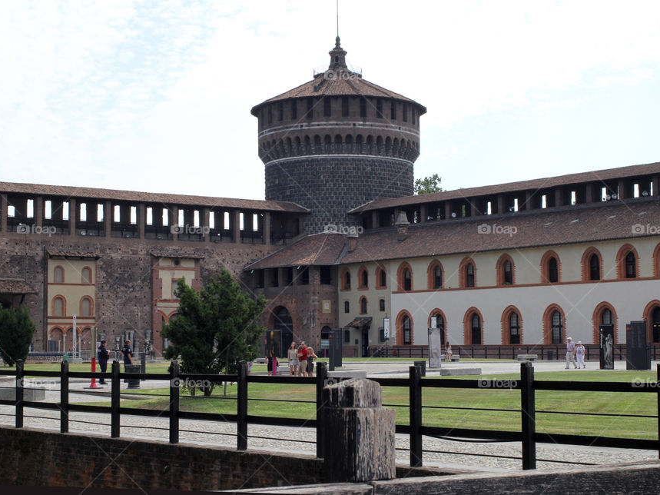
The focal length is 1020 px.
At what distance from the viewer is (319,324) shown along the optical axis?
6494cm

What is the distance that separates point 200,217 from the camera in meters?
67.1

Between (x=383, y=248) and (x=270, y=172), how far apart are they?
13.3m

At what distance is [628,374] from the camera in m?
30.1

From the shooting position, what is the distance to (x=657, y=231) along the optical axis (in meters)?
50.2

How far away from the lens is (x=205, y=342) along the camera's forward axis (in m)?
24.2

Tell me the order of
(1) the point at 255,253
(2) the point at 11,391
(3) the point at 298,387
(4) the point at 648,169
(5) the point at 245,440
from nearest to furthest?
(5) the point at 245,440
(2) the point at 11,391
(3) the point at 298,387
(4) the point at 648,169
(1) the point at 255,253

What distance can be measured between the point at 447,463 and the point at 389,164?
6183cm

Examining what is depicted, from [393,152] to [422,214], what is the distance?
8.08 m

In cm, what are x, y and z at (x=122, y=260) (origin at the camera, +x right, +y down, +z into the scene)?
(-1279, 78, 6299)

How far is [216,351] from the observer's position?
24356mm

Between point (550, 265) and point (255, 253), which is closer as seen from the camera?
point (550, 265)

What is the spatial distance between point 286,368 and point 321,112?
35.1 meters

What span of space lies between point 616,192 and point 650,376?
1175 inches

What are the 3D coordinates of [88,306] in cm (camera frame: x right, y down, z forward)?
(-1447, 353, 6130)

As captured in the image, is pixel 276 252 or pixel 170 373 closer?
pixel 170 373

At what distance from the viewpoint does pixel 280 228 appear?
236 ft

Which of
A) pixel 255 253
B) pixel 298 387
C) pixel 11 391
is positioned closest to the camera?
pixel 11 391

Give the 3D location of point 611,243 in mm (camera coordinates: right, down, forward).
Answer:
(14322, -216, 52079)

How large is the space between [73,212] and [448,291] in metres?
23.0

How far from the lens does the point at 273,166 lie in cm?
7337

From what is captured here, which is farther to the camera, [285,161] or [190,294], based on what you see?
[285,161]

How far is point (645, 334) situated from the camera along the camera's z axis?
3357cm
